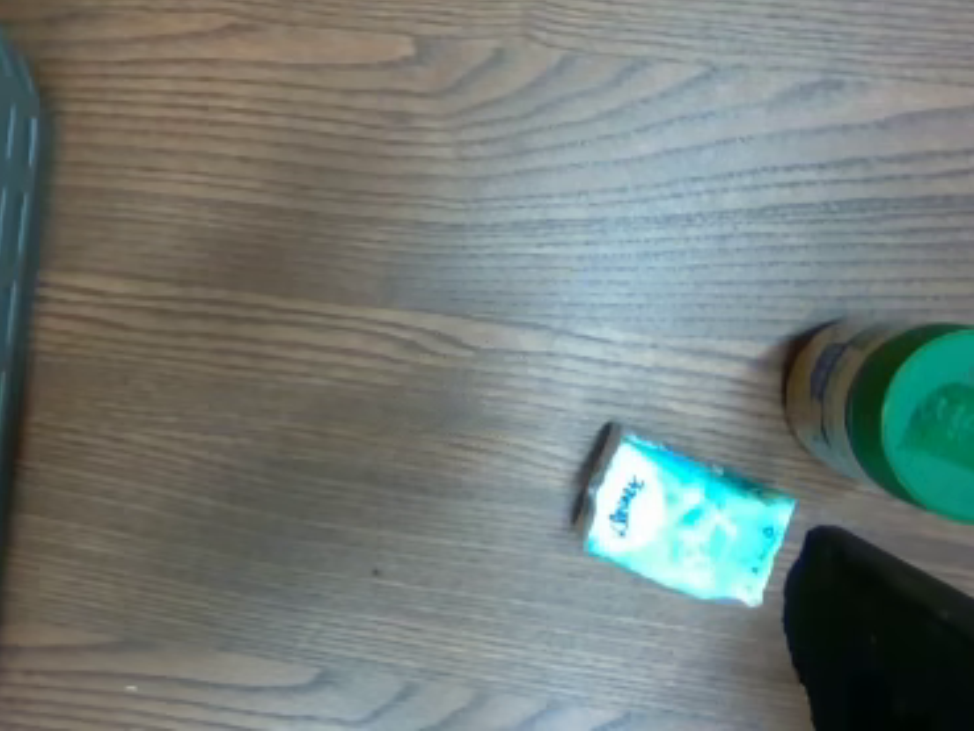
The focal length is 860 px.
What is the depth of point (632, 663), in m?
0.370
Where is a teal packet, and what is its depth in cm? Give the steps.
Pixel: (679, 521)
Endpoints: (590, 484), (771, 559)
Apparent span = √((771 - 590)² + (559 - 484)²) = 196 px
Actual span ≈ 7.5 cm
Distance = focal length · actual span / apparent span = 860 · 7.5 / 196 = 32.9 cm
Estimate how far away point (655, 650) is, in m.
0.370
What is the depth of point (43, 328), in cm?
39.6
